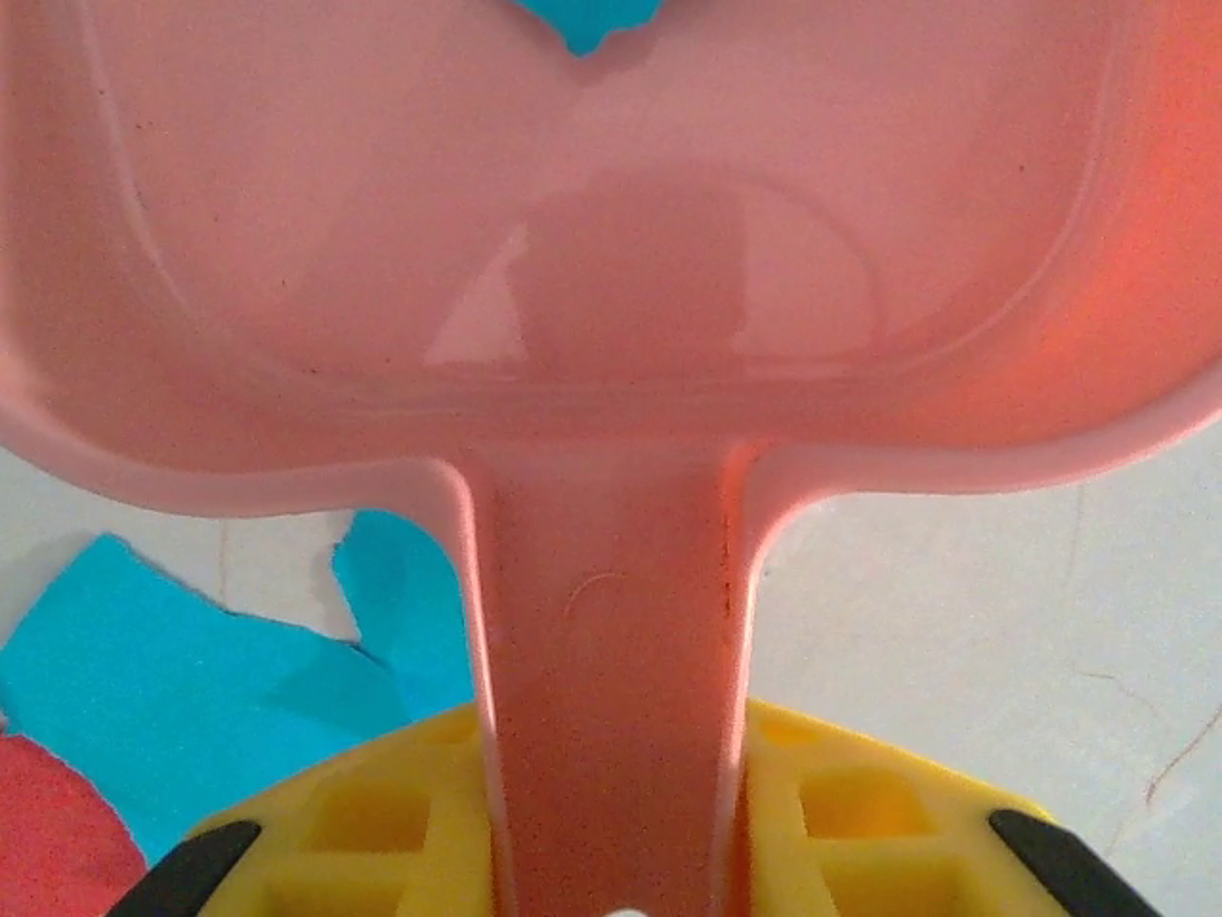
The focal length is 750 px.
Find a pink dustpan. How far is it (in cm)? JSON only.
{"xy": [766, 256], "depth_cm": 9.7}
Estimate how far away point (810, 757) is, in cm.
7.6
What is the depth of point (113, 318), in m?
0.082
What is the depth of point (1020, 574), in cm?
13.6
